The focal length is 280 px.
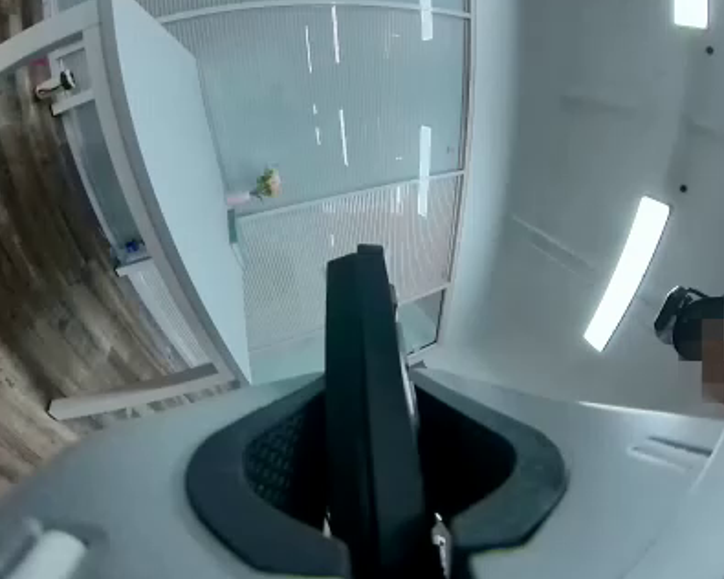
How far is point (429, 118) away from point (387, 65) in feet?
1.504

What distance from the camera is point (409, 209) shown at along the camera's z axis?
6.372 feet

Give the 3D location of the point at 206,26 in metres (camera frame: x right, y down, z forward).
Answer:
(-0.776, -1.199, 0.852)

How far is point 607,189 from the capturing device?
1.651 m

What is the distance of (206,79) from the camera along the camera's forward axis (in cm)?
101.3

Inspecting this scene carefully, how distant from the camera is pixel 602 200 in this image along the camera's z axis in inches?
67.87

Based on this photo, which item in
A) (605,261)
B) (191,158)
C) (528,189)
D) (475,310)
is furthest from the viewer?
(475,310)

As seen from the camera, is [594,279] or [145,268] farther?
[594,279]

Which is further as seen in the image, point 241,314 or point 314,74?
point 314,74

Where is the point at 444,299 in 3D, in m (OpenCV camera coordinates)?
(0.833, 0.115, 2.749)

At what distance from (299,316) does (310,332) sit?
0.704 feet

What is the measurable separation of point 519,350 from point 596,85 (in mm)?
2890

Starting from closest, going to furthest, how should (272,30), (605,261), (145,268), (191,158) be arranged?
(191,158), (272,30), (145,268), (605,261)

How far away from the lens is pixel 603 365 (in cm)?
211.4

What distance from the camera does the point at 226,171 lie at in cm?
132.8

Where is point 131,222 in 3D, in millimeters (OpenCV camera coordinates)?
(-1272, -315, 1248)

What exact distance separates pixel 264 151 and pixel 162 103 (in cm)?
89.8

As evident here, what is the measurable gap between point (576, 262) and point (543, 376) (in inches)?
57.33

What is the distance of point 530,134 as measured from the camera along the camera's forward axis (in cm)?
193.2

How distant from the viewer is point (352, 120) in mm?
1408

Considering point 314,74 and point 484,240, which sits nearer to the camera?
point 314,74

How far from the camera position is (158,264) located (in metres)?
0.532

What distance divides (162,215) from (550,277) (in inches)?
116.50
